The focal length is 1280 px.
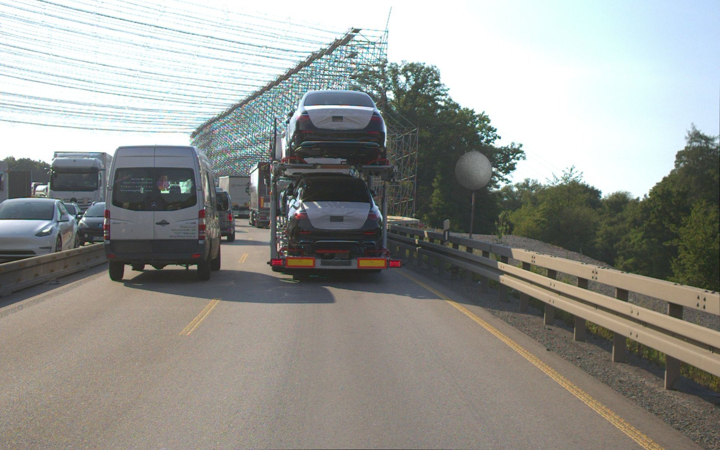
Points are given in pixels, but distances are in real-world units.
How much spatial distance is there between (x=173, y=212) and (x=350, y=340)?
10.1 m

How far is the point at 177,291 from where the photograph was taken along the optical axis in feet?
70.9

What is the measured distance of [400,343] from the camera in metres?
14.2

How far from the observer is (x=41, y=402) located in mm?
9778

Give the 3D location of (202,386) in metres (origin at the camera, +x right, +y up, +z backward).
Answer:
(-1.28, -1.37, -10.61)

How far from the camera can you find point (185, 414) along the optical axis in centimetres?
938

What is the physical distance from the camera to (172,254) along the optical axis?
78.0 feet

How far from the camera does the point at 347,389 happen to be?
10642 mm

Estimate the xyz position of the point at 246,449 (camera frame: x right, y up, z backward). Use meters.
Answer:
(-0.70, -1.43, -8.11)

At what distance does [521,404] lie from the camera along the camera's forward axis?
398 inches

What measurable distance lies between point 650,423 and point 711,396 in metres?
2.09

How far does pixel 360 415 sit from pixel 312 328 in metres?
6.45

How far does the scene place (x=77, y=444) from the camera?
26.5 ft

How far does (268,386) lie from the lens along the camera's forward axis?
10740 millimetres

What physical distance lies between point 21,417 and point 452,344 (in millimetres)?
6168

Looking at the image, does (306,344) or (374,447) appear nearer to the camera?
(374,447)

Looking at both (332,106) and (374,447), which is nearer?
(374,447)

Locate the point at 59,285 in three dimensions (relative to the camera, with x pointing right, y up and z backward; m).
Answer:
(-5.33, -1.16, -22.94)

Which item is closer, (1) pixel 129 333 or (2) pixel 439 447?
(2) pixel 439 447

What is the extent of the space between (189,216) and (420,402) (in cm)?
1431

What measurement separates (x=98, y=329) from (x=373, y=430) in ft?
23.6

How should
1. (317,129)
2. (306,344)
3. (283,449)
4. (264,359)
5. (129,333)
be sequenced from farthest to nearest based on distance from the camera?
(317,129), (129,333), (306,344), (264,359), (283,449)

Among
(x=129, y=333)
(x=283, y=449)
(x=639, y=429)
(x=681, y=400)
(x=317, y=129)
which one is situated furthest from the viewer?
(x=317, y=129)
